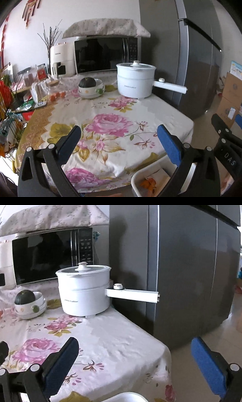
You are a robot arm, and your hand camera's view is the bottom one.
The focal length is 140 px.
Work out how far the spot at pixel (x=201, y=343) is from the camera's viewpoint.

87 mm

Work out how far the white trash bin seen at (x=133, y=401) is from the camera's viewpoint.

274 mm

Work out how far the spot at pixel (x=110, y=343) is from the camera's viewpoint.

387 mm

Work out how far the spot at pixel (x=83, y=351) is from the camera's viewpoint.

356 mm

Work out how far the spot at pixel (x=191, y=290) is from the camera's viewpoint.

598 mm

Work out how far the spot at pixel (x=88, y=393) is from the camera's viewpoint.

239 mm

